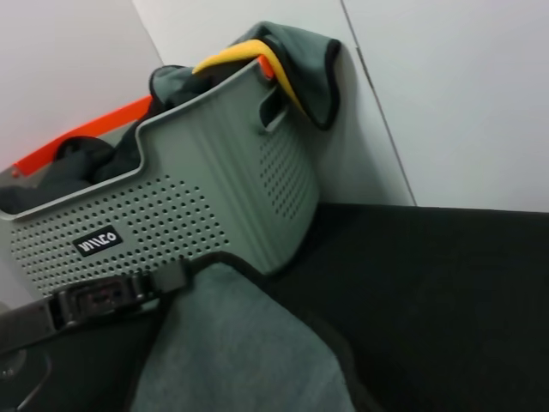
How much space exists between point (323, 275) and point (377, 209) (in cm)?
13.2

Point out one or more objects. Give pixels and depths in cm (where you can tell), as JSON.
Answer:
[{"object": "towel", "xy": [241, 352]}, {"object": "box", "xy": [190, 190], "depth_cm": 48.1}]

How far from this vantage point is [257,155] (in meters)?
0.518

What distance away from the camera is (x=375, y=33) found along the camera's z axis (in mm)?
519

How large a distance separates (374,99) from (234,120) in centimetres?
17.2

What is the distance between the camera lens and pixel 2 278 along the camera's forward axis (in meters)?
0.747

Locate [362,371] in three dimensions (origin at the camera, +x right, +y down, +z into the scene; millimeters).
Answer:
(62, 124, 395)

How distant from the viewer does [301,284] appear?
1.779 feet

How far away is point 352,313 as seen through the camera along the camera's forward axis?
1.525 feet

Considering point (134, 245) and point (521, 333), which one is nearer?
point (521, 333)

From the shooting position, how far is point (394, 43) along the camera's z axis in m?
0.510

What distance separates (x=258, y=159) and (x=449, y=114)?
19.3 centimetres

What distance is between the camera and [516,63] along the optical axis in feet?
1.440

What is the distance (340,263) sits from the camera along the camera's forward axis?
0.550 metres

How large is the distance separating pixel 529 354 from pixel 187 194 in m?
0.307

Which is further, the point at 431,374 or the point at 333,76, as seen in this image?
the point at 333,76

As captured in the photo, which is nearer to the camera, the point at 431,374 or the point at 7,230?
the point at 431,374

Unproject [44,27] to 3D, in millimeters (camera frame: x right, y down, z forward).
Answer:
(-336, -256, 746)
